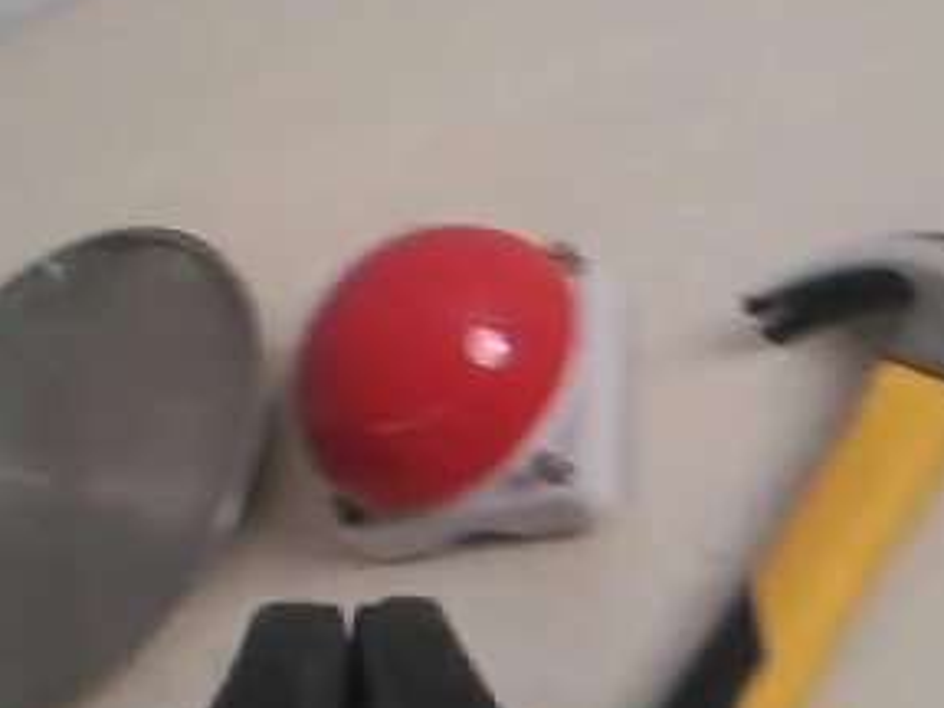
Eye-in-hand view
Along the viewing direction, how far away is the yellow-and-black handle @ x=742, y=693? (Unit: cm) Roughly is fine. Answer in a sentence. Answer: Along the camera's viewing axis, the yellow-and-black handle @ x=742, y=693 is 39cm out.
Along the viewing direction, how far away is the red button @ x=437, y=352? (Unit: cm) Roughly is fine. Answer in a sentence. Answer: Along the camera's viewing axis, the red button @ x=437, y=352 is 44cm out.
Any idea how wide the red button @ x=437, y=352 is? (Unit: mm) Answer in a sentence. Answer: A grasp on the red button @ x=437, y=352 requires a jaw opening of about 70mm.
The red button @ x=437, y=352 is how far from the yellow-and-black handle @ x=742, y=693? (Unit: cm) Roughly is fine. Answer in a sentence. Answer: A string stretched from the yellow-and-black handle @ x=742, y=693 to the red button @ x=437, y=352 would measure 12cm.
